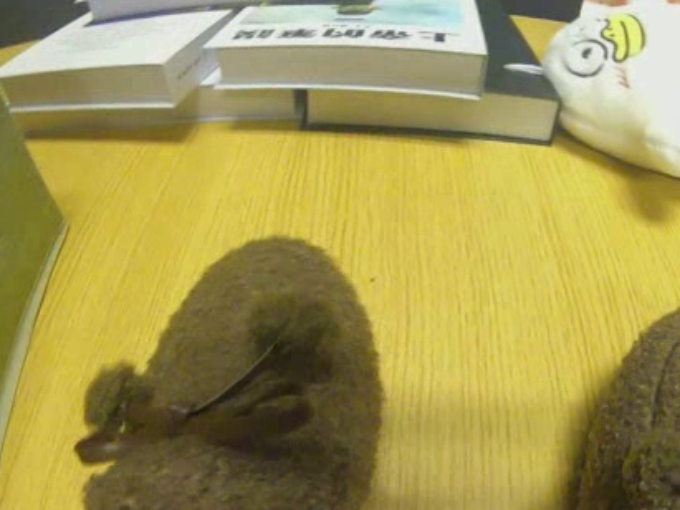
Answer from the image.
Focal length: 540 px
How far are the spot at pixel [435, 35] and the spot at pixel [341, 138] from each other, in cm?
approximately 10 centimeters
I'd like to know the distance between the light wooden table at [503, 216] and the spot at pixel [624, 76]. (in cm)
approximately 13 centimeters
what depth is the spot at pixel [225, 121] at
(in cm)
approximately 36 centimeters
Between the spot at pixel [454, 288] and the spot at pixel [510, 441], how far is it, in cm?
approximately 9 centimeters
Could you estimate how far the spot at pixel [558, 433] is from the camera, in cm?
approximately 19 centimeters
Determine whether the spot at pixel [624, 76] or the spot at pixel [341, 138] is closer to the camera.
the spot at pixel [624, 76]
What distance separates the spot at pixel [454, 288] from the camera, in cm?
approximately 25 centimeters
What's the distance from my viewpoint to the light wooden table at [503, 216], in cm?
approximately 28 centimeters
